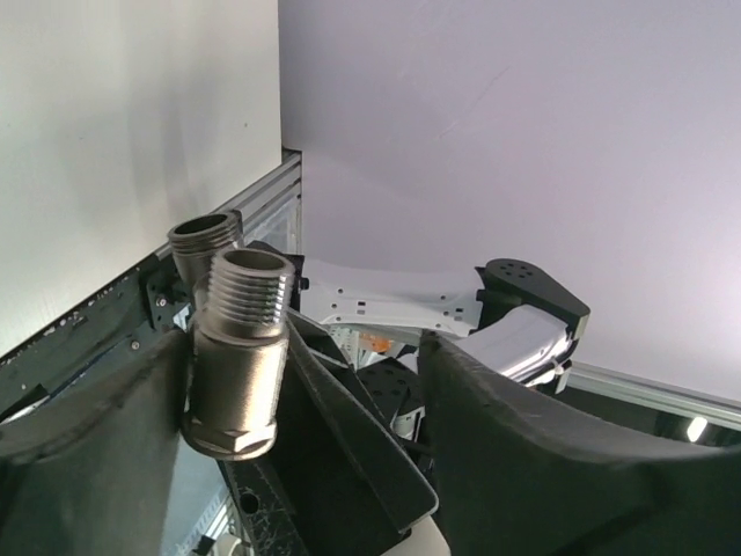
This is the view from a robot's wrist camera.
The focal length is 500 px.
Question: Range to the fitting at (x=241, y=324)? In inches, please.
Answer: 5.0

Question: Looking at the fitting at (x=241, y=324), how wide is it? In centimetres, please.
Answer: 2.4

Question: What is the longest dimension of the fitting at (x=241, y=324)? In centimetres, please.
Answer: 5.7

